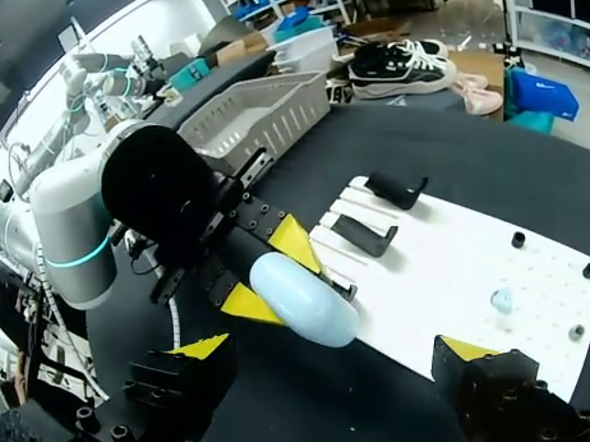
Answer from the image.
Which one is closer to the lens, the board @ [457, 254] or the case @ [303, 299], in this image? The closer one is the case.
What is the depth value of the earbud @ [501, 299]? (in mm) Maybe 137 mm.
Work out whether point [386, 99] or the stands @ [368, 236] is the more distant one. It's point [386, 99].
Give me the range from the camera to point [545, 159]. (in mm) The camera is 213 mm from point [545, 159].
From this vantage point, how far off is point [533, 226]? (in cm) Depth: 18.4 cm.
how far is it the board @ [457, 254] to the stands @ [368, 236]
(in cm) Somewhere around 8.3 cm.
